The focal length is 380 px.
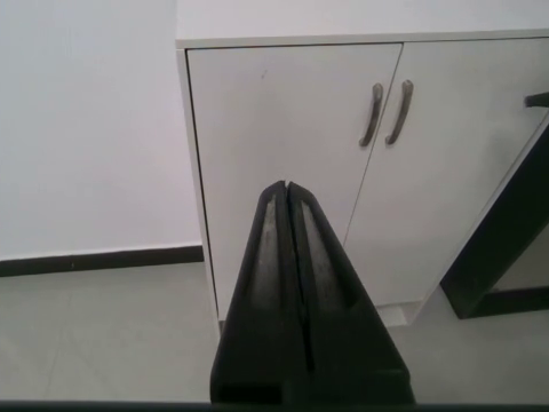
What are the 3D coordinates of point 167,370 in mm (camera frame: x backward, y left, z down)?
(-984, 288, 440)

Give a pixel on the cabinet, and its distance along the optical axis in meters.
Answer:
(280, 126), 0.519 meters

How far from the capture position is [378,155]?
600 millimetres

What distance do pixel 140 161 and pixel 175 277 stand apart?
42.3cm

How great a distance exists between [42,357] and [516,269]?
129.2cm

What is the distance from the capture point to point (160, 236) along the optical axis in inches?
43.42

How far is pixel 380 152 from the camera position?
1.956 feet

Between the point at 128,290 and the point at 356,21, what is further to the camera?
the point at 128,290

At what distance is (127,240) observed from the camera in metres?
1.097

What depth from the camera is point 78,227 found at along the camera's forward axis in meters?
1.022

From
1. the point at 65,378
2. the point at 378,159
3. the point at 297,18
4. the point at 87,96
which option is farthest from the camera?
the point at 65,378

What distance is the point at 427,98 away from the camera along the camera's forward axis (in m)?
0.537

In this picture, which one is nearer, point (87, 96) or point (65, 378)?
point (87, 96)

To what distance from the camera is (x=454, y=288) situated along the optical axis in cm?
114.0

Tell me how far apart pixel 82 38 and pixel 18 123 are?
0.825ft

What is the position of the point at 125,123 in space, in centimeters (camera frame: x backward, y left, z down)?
(-81.7, 33.2, -18.4)

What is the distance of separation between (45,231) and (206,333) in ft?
1.761

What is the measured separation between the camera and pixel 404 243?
797mm
